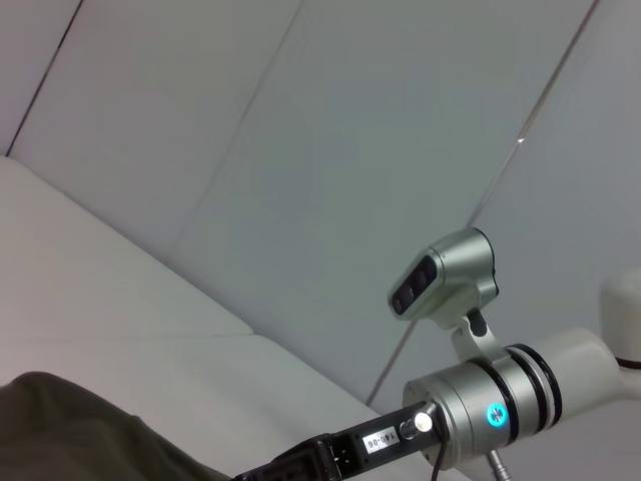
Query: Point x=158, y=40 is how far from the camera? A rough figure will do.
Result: I'd say 101 cm.
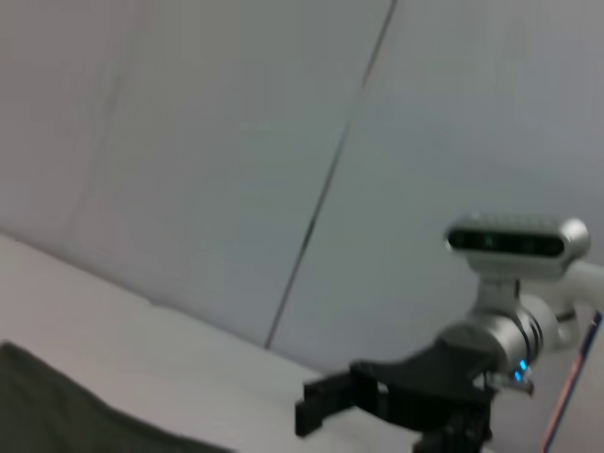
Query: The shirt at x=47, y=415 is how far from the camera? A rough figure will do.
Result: I'd say 45 cm.
